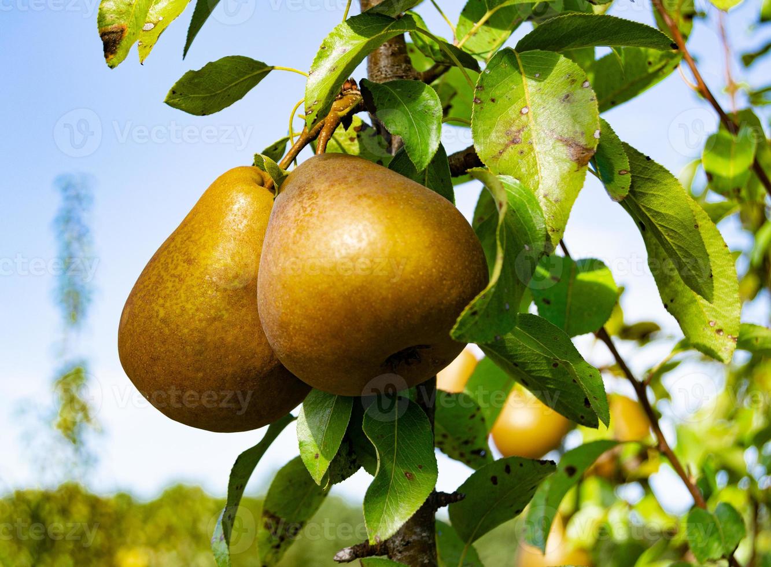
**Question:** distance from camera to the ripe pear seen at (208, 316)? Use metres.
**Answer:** 0.370 m.

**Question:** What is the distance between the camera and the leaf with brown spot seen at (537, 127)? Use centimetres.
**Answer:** 35.6 cm.

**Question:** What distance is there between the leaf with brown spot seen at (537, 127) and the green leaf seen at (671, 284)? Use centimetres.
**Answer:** 10.2 cm.

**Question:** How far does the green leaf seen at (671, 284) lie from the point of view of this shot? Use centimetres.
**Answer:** 41.8 cm.

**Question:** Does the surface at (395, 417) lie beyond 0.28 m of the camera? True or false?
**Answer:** True.

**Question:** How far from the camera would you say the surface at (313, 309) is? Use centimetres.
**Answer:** 33.6 cm.

